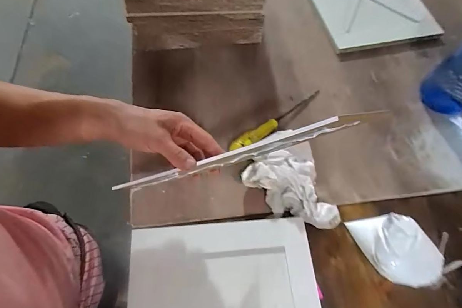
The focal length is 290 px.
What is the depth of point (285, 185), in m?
0.48
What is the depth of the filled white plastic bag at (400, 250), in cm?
48.0
